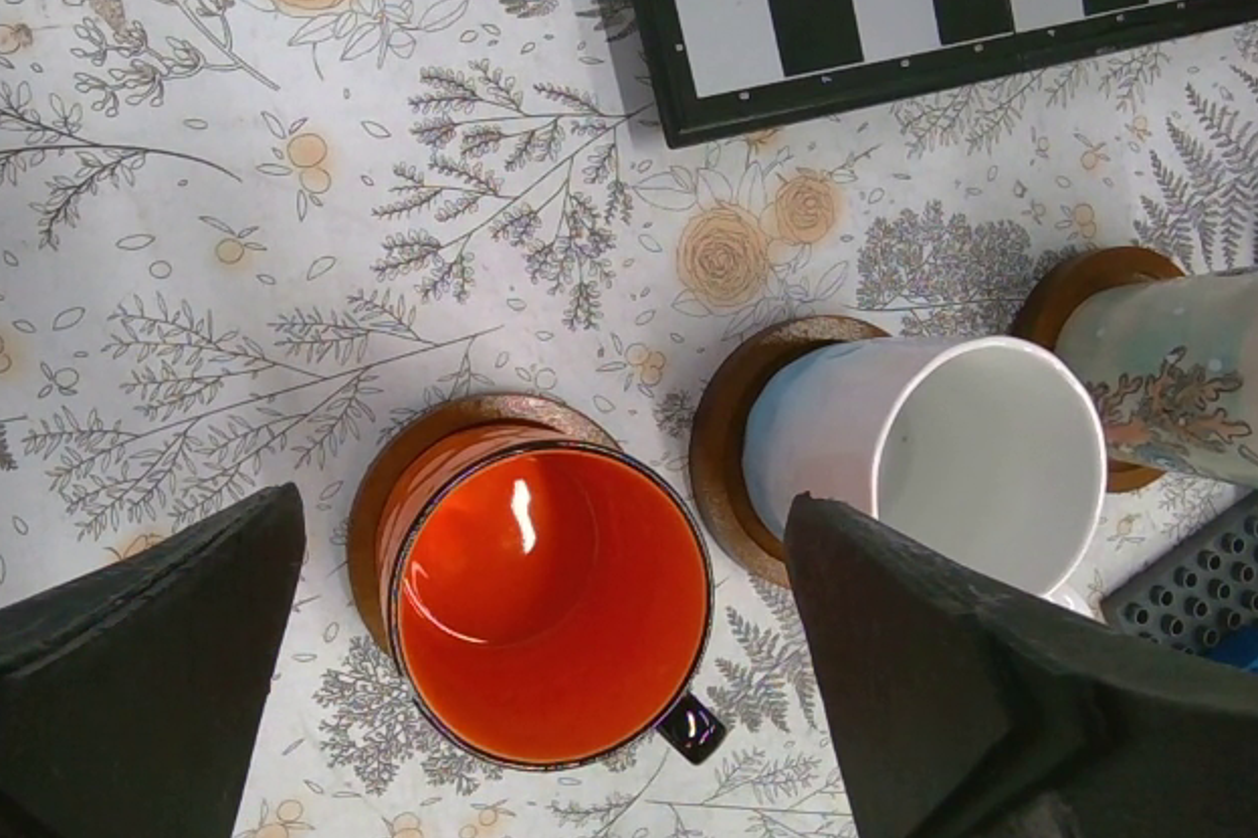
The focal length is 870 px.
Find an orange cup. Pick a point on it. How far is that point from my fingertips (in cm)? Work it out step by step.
Where the fingertips would meet: at (546, 520), depth ≈ 14.9 cm
Orange cup: at (540, 544), depth ≈ 30.8 cm
Forward = object depth − fingertip depth = 30.8 − 14.9 = 15.9 cm
Right of the fingertips ≈ -0.5 cm
Down from the fingertips ≈ 2.8 cm
Straight-line distance = √(forward² + right² + down²) = √(15.9² + (-0.5)² + 2.8²) = 16.2 cm
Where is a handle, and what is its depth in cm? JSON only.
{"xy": [689, 725], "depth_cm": 25.4}
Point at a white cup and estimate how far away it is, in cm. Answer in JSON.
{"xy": [937, 431], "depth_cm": 33.2}
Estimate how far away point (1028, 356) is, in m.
0.261
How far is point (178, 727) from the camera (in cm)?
10.1
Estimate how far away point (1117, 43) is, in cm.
35.8
